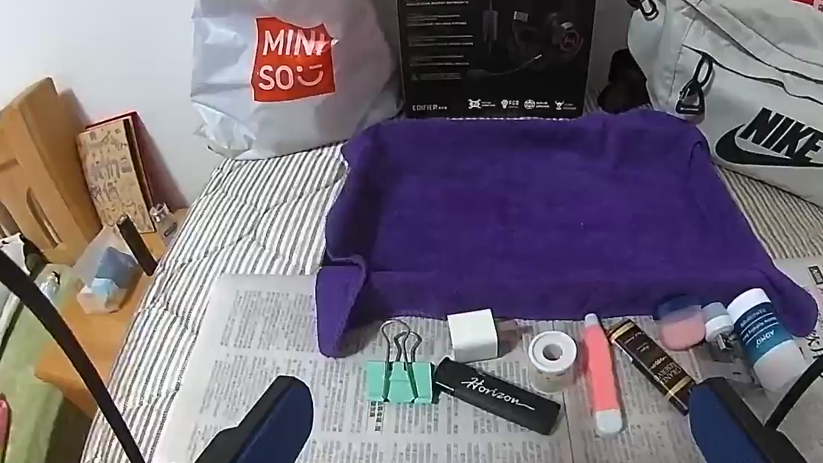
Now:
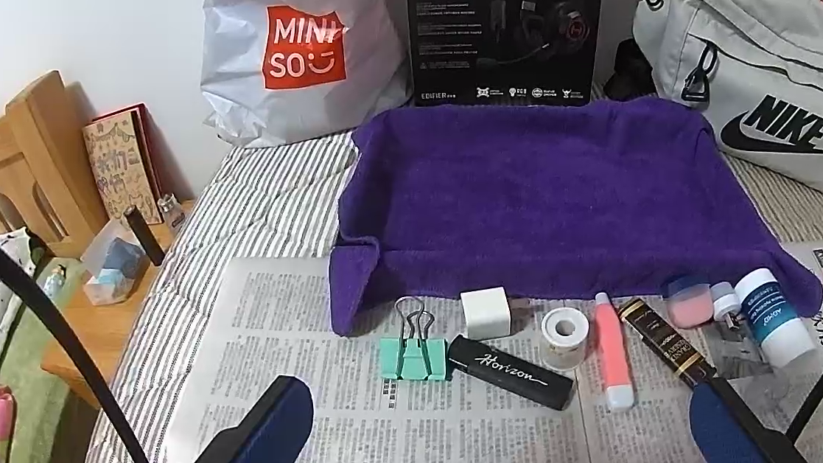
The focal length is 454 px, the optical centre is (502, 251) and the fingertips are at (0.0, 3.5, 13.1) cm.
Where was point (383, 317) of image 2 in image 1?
[370, 338]
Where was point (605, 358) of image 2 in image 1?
[593, 382]
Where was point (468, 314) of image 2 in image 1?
[455, 336]
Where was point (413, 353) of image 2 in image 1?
[399, 376]
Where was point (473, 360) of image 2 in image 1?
[459, 384]
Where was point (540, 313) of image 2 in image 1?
[528, 336]
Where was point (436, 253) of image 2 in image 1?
[424, 273]
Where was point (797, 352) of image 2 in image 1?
[790, 374]
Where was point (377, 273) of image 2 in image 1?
[363, 294]
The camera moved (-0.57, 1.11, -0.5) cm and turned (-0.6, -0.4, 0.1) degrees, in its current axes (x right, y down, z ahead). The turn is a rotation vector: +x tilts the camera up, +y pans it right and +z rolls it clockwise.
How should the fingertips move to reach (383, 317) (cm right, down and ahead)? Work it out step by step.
Match in image 1: (370, 338)
Lens distortion: too large to triangulate
Estimated depth ≈ 30.7 cm
Right of the camera ≈ -8.3 cm
Down from the camera ≈ 4.6 cm
Offset = (right, down, depth) − fingertips = (-8.3, 4.6, 30.7) − (0.0, 3.5, 13.1) = (-8.3, 1.1, 17.6) cm
Between the fingers? no
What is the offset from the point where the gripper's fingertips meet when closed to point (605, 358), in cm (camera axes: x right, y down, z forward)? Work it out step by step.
Match in image 1: (593, 382)
Lens distortion: too large to triangulate
Estimated depth ≈ 27.4 cm
Right of the camera ≈ 6.4 cm
Down from the camera ≈ 6.7 cm
Offset = (right, down, depth) − fingertips = (6.4, 6.7, 27.4) − (0.0, 3.5, 13.1) = (6.4, 3.2, 14.3) cm
Between the fingers? no
